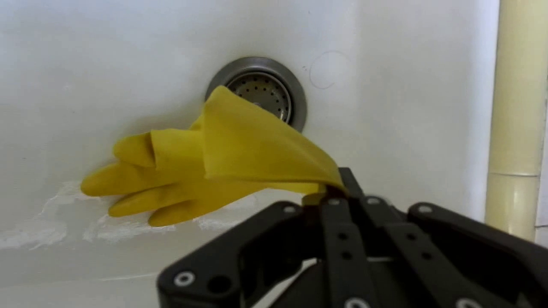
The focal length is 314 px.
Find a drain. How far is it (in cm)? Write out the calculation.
Position in the image: (298, 101)
Edge pixels: (217, 71), (306, 103)
Size in the image = √((306 - 217)² + (103 - 71)²) = 95 px
Actual size ≈ 10.2 cm
Distance from the camera = focal length · actual size / size in the image = 314 · 10.2 / 95 = 33.7 cm
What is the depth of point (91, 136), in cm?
31.8
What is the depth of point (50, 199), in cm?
31.6
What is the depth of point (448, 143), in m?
0.38
